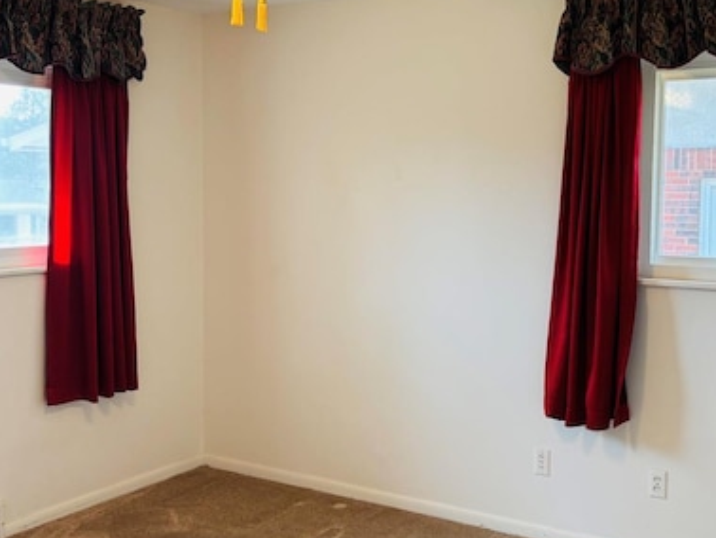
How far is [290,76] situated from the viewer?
4.23 m

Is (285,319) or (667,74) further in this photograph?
(285,319)

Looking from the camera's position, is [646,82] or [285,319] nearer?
[646,82]

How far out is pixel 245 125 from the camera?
14.5 feet

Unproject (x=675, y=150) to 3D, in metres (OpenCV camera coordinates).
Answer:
(1.21, -0.45, 3.34)

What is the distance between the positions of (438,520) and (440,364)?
0.69 m

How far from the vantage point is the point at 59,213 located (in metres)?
3.82

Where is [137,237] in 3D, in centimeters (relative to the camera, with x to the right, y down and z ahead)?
(-105, -15, 426)

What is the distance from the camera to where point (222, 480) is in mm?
4464

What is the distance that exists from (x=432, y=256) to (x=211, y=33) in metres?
1.65

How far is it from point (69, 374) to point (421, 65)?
2.03m

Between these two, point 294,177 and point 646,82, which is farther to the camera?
point 294,177

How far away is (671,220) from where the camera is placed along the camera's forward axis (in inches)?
133

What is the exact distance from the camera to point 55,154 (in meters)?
3.79

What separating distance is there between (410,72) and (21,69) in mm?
1596

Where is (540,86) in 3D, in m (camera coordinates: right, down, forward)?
(0.74, -0.74, 3.54)

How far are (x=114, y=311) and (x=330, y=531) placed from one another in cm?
136

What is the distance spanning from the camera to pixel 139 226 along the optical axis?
14.0 feet

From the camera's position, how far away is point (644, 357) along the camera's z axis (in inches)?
134

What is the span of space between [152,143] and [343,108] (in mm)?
951

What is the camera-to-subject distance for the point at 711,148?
3.27 metres
